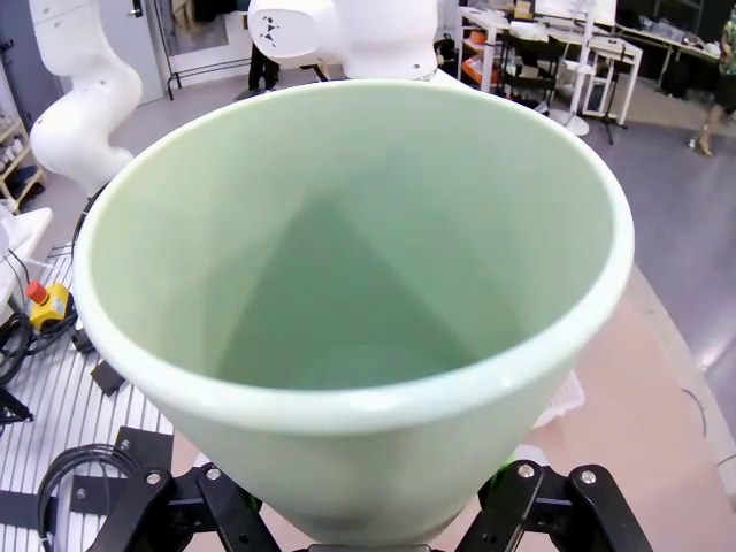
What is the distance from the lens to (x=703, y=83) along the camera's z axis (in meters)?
3.551

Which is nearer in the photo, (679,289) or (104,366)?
(104,366)

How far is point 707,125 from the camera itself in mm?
2525

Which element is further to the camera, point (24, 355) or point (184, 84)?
point (184, 84)

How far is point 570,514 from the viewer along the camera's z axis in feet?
0.271

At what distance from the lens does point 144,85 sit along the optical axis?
3139 mm

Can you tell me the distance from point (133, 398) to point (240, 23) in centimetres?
369.6

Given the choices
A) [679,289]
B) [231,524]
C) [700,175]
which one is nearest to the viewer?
[231,524]

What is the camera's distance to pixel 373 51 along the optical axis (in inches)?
11.59

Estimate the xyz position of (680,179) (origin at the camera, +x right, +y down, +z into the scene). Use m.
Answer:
(2.199, -0.777, 2.308)

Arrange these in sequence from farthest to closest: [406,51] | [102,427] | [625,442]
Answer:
[102,427] > [625,442] > [406,51]

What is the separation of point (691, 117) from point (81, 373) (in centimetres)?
503.0

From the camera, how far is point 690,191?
7.255 ft

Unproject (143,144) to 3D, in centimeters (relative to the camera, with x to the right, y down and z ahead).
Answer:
(-168.5, -108.3, 267.1)

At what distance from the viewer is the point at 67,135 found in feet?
1.528

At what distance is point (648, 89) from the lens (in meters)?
3.573

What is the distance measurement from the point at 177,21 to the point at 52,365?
134.46 inches

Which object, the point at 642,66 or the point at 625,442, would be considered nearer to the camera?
the point at 625,442

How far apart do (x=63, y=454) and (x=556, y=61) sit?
3.086 metres

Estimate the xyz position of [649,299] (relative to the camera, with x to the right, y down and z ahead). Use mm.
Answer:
(1270, 44, 1605)

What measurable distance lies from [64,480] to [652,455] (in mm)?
783

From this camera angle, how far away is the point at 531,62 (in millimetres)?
2376

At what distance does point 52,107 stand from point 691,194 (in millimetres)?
3203
